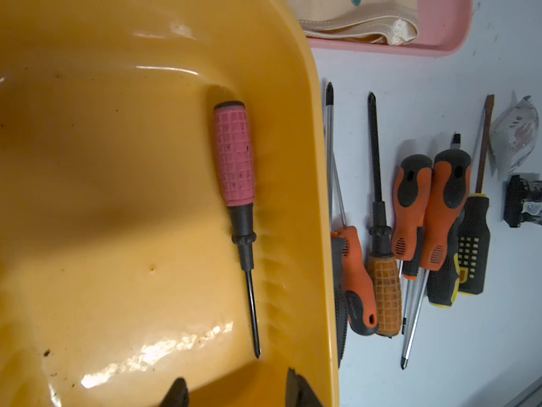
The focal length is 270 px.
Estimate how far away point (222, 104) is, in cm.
15.0
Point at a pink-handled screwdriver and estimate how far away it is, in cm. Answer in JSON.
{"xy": [230, 114], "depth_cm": 15.0}
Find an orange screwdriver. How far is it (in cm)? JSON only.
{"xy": [451, 175], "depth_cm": 22.7}
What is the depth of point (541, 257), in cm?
35.9
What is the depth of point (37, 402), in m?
0.143
